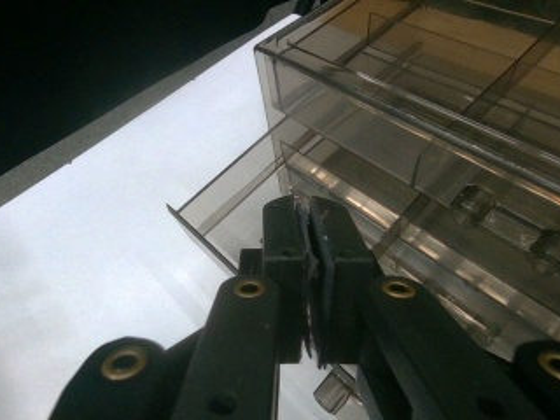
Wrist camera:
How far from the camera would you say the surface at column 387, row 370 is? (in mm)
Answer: ~71 mm
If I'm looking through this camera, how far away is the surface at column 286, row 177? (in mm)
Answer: ~225 mm
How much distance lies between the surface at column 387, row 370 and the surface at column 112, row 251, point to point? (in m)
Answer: ~0.210 m
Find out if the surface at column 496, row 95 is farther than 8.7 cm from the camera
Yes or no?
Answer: yes
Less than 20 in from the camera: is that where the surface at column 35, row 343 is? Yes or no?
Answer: yes
